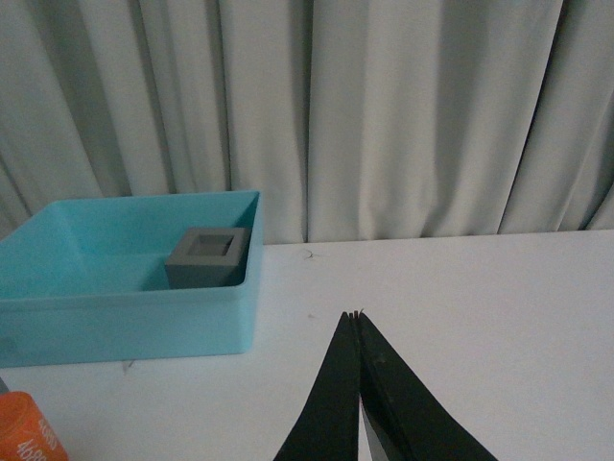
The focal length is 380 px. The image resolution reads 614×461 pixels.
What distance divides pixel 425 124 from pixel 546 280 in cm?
27.7

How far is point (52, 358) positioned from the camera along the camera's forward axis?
1.373 ft

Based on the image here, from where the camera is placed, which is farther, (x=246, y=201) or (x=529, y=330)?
(x=246, y=201)

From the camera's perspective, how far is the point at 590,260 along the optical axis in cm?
56.5

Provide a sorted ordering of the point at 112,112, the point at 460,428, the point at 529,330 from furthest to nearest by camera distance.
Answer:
the point at 112,112 → the point at 529,330 → the point at 460,428

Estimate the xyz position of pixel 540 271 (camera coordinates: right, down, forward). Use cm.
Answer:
(33.7, 5.2, 54.8)

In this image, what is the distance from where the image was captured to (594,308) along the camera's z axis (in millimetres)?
479

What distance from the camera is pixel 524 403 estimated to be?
1.210ft

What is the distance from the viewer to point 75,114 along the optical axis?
20.53 inches

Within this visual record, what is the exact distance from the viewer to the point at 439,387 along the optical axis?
38.8 cm

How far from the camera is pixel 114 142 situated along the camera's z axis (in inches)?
21.27

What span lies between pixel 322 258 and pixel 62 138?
0.40 metres

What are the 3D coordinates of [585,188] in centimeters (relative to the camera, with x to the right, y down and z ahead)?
(44.6, -7.5, 60.7)

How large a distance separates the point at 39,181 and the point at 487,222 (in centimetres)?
69.1

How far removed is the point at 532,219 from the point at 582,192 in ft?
0.28

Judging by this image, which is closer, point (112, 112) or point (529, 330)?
point (529, 330)

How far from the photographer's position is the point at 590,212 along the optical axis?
0.64m
